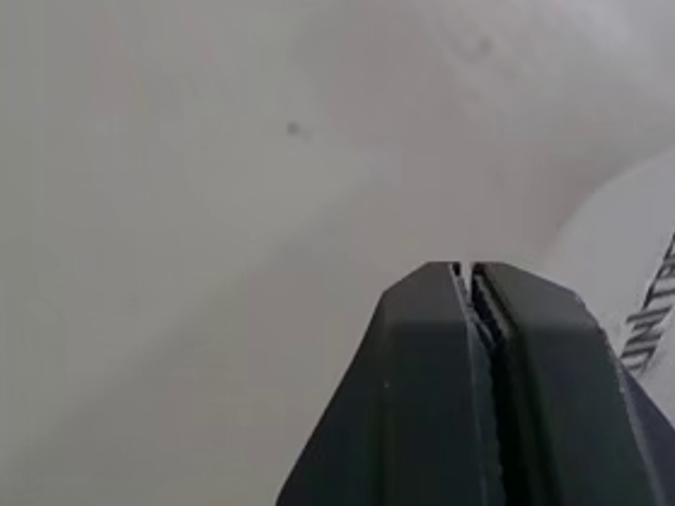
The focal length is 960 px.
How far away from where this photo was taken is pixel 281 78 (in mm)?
233

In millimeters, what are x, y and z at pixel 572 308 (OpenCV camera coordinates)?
(20, 5, 80)

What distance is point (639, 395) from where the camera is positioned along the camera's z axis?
72mm

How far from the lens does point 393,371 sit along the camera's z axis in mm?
71

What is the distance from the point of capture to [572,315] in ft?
0.258

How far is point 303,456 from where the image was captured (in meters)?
0.071

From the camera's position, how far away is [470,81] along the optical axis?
28.0 cm

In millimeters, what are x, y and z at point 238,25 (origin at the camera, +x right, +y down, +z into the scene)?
(-24, -56, 237)

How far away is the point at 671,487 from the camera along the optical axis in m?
0.064

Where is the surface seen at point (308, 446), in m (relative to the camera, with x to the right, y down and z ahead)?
(-0.002, 0.014, 0.072)

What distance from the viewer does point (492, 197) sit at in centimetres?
24.8

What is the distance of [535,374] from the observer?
7.1 centimetres
